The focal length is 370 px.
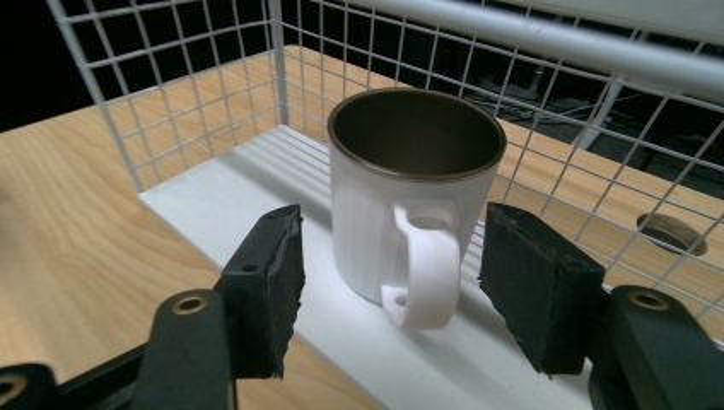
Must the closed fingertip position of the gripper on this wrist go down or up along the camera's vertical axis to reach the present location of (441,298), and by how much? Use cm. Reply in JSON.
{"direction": "down", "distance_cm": 3.0}

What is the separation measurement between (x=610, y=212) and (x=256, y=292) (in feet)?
1.148

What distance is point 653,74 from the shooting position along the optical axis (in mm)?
133

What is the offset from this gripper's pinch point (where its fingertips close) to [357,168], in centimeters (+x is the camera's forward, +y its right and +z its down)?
(4.9, -1.0, -2.2)

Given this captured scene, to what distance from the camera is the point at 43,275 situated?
0.813 feet

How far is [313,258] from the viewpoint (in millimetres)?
247

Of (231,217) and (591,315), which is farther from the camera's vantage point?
(231,217)

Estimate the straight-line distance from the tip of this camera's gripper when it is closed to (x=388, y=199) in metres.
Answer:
0.051

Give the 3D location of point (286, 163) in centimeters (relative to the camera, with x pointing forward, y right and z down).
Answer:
(32.5, -6.6, -3.6)

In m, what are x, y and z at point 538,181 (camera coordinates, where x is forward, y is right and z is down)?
(0.351, 0.168, -0.022)

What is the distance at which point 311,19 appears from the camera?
2.617 feet

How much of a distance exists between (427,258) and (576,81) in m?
2.146

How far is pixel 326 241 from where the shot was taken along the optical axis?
25.9cm

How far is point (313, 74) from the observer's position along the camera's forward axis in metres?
0.504

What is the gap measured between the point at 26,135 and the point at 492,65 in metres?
2.072

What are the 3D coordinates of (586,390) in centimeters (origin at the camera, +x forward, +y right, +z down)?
(18.9, 11.6, 9.5)

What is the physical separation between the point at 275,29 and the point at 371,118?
16.2 centimetres

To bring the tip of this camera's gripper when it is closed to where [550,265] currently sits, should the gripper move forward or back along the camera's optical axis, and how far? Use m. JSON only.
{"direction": "back", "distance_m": 0.041}

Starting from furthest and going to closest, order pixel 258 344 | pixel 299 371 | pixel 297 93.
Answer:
1. pixel 297 93
2. pixel 299 371
3. pixel 258 344

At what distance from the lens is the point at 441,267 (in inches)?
5.59

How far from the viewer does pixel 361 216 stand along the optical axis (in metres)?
0.178

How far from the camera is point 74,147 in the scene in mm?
360

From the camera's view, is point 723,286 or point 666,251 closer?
point 723,286

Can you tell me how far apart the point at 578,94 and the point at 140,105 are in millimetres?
2063

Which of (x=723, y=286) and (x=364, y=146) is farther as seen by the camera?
(x=723, y=286)

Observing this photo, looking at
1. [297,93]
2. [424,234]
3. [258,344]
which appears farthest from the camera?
[297,93]

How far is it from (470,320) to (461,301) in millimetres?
13
